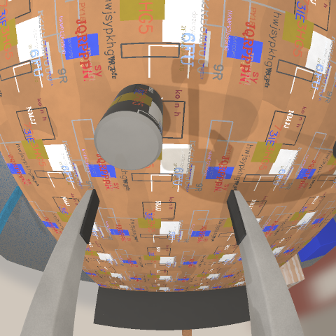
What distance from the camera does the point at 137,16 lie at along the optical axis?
0.620 ft

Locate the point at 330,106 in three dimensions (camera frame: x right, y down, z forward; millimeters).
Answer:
(317, -120, 261)

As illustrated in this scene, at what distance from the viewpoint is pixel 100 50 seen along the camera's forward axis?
21.7 cm

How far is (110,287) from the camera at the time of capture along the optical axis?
965mm

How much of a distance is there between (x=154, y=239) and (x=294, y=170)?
41.9 centimetres

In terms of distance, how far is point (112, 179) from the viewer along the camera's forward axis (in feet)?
1.224

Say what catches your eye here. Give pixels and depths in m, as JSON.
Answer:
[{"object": "can", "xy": [132, 128], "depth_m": 0.179}]

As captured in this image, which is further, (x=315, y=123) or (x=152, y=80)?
(x=315, y=123)

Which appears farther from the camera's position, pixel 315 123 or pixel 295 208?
pixel 295 208

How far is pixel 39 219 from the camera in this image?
6.523 ft

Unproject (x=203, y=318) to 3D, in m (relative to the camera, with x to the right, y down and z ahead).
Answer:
(0.220, 0.888, 0.857)

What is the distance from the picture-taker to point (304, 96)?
0.255 m

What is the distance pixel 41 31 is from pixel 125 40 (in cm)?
13.4

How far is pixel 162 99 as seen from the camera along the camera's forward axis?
0.883 feet

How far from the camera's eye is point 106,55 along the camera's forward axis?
0.729 ft

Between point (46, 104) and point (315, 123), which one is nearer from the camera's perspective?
point (46, 104)

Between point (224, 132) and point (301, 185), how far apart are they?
0.280 metres

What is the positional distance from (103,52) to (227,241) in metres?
0.594
